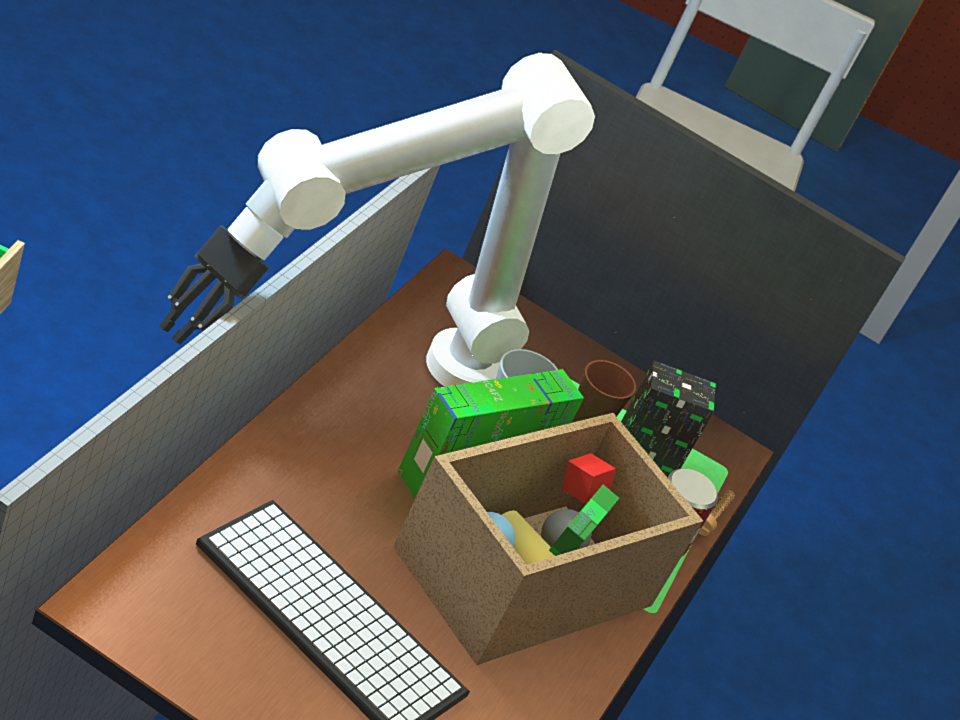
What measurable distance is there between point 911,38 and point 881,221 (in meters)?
0.658

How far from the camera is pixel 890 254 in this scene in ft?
8.959

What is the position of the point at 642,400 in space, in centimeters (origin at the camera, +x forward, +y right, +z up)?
(254.1, 22.5, -5.6)

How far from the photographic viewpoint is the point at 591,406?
2597 mm

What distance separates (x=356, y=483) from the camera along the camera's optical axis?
2429 millimetres

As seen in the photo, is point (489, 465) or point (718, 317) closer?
point (489, 465)

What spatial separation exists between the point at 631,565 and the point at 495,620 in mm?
205

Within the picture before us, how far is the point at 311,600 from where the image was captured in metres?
2.228

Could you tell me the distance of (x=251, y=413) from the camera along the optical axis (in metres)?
2.678

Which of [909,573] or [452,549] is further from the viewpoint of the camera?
[909,573]

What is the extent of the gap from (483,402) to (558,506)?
22.1 centimetres

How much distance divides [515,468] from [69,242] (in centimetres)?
198.8

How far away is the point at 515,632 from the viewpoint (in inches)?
88.96

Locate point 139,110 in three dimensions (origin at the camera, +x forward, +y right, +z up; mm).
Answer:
(4524, -838, 614)

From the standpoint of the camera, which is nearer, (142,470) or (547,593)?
(547,593)

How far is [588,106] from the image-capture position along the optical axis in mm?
2320

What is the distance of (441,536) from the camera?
7.470 feet
